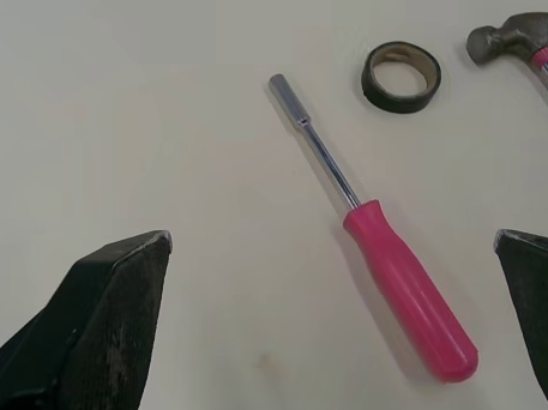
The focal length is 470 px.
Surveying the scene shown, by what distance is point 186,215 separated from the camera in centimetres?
23.0

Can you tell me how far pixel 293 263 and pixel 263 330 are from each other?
34 millimetres

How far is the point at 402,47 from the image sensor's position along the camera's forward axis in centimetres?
25.8

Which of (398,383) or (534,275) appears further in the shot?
(398,383)

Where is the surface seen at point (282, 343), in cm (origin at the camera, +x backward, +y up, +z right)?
(-21.0, -6.1, 0.4)

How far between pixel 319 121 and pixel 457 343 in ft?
0.418

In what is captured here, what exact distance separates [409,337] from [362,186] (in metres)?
0.076

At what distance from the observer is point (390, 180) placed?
239 mm

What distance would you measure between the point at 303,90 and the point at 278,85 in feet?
0.047

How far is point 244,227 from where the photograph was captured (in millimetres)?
228

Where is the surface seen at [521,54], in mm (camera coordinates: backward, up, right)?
(-263, 87, 142)

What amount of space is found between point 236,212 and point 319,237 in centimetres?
4.2

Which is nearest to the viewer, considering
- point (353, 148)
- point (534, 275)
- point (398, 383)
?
point (534, 275)

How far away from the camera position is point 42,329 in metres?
0.064

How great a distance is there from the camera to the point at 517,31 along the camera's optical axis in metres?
0.257

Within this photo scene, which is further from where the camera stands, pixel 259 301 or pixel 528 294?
pixel 259 301

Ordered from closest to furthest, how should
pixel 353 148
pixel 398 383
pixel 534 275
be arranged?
pixel 534 275, pixel 398 383, pixel 353 148

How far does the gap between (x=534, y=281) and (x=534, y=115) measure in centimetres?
20.5

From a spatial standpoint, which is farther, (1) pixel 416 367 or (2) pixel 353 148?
(2) pixel 353 148

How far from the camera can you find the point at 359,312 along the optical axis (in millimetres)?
216

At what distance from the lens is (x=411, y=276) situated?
205mm

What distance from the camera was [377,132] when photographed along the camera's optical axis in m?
0.249

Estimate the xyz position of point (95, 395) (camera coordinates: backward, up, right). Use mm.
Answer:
(-66, -26, -24)
